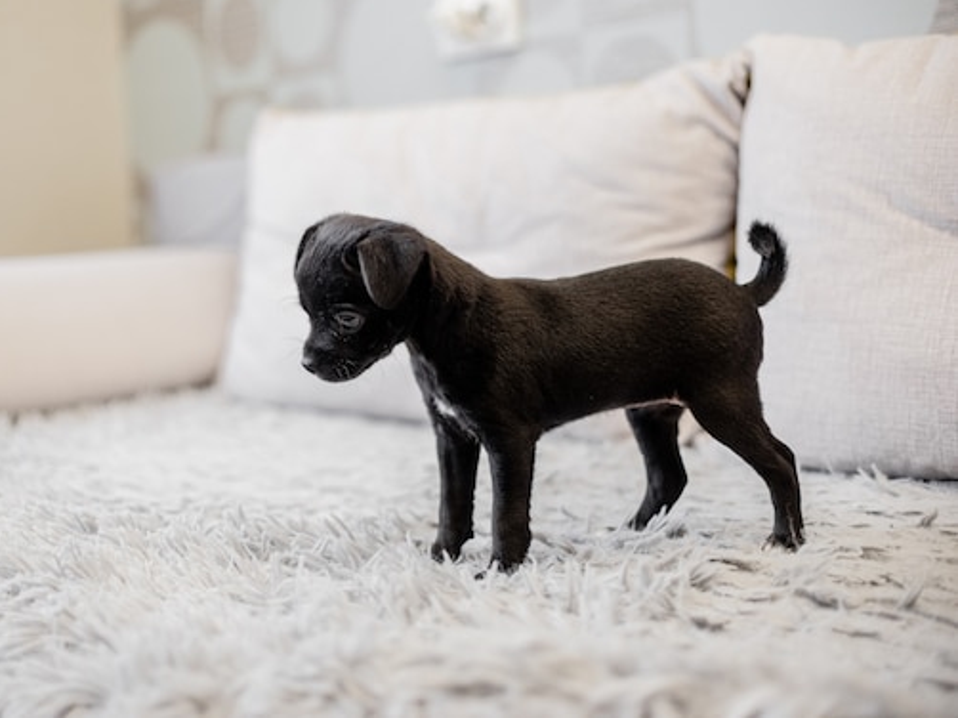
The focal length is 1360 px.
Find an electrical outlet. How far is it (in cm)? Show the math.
Pixel: (478, 20)
Edges: (436, 35), (521, 2)
Apparent size = √((521 − 436)² + (35 − 2)²) = 91 px
Physical size ≈ 8.9 cm
Depth = focal length × physical size / apparent size = 1360 × 8.9 / 91 = 133.0 cm
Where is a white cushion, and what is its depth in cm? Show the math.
Pixel: (485, 199)
Edges: (241, 275), (737, 123)
Apparent size = √((737 − 241)² + (275 − 123)²) = 519 px
Physical size ≈ 42.3 cm
Depth = focal length × physical size / apparent size = 1360 × 42.3 / 519 = 110.8 cm
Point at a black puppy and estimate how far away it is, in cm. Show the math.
Pixel: (546, 363)
Edges: (302, 306), (791, 451)
Apparent size = √((791 − 302)² + (451 − 306)²) = 510 px
Physical size ≈ 28.8 cm
Depth = focal length × physical size / apparent size = 1360 × 28.8 / 510 = 76.8 cm
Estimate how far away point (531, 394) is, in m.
0.760
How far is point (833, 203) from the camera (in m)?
0.928
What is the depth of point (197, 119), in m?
1.685
